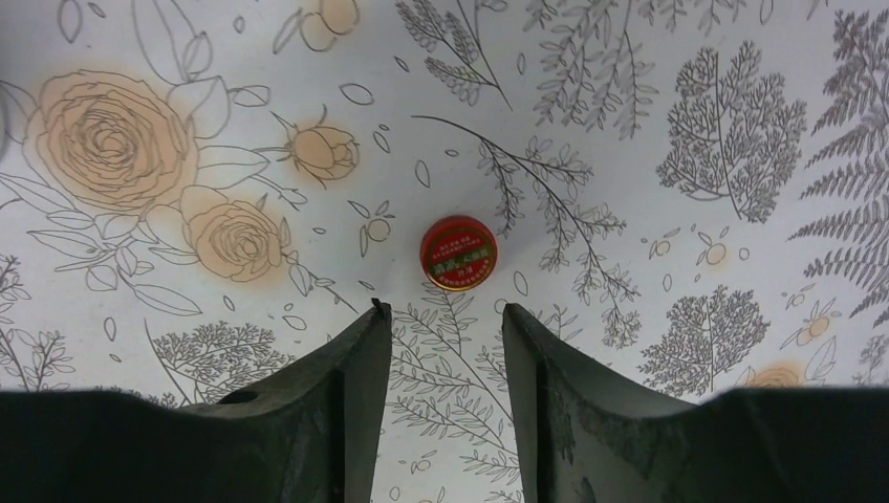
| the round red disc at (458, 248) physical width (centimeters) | 2.5 |
